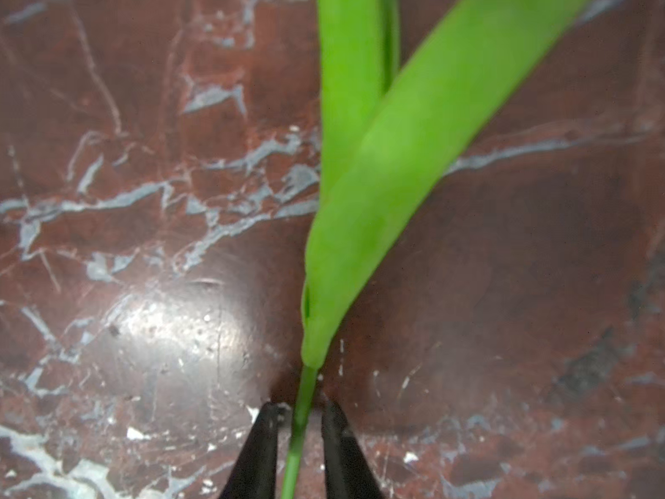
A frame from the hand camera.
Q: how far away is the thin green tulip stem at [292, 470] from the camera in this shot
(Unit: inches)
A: 3.9 in
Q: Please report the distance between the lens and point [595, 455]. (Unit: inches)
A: 4.1 in
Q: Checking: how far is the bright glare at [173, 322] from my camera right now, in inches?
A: 3.4 in
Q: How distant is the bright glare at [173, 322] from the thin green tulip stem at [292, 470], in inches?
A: 2.6 in
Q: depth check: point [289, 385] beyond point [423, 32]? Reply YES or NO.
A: YES
